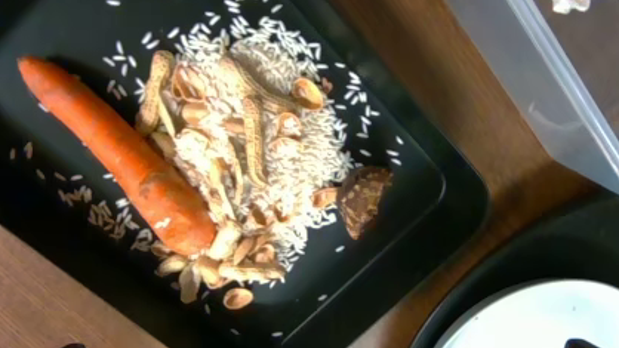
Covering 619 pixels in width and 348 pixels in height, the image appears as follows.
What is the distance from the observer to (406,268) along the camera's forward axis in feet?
0.926

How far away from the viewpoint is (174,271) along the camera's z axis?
11.24 inches

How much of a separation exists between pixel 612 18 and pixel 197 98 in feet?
0.802

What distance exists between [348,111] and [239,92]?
0.063 meters

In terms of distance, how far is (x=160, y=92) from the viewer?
0.848ft

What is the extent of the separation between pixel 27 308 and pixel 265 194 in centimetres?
16.3

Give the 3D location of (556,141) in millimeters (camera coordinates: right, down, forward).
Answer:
(138, -18, 263)

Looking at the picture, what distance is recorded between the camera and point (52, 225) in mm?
266

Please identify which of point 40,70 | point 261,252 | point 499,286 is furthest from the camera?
point 499,286

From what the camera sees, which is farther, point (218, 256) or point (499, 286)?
point (499, 286)

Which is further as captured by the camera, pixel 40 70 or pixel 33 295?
pixel 33 295

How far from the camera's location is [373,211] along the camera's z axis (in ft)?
0.904

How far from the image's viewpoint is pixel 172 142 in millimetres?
259

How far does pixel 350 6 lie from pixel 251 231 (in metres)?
0.135

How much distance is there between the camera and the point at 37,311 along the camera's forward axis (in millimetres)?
291

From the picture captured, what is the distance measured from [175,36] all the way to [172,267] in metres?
0.130

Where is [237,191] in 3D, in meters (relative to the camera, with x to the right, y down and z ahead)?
(-0.038, 0.010, 0.260)

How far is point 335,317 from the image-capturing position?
297 millimetres

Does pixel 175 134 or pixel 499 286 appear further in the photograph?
pixel 499 286

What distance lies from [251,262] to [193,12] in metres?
0.140

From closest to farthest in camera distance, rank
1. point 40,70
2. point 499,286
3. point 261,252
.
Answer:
point 40,70, point 261,252, point 499,286

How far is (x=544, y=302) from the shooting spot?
12.42 inches

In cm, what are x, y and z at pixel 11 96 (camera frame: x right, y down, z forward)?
(-15.6, -4.0, 26.0)
